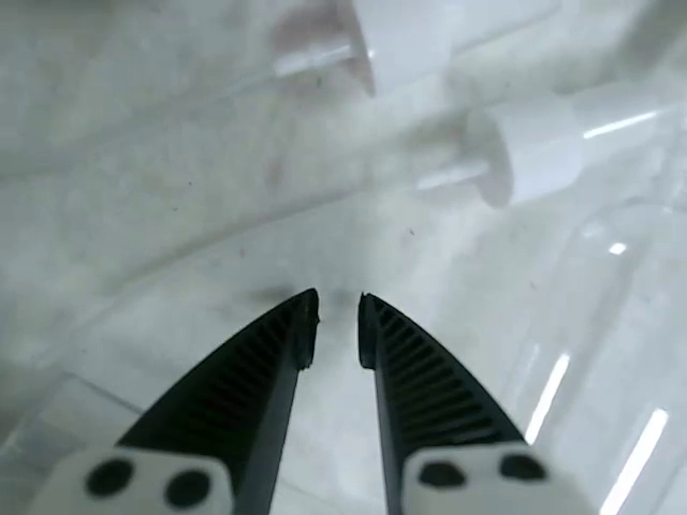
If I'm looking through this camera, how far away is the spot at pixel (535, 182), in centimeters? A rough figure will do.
11 cm
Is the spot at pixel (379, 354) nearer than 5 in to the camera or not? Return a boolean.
True
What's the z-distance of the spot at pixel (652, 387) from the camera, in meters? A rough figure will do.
0.15 m
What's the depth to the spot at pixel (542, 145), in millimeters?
106 mm
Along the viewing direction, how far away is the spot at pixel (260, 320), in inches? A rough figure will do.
5 in
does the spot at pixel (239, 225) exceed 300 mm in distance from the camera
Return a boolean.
False
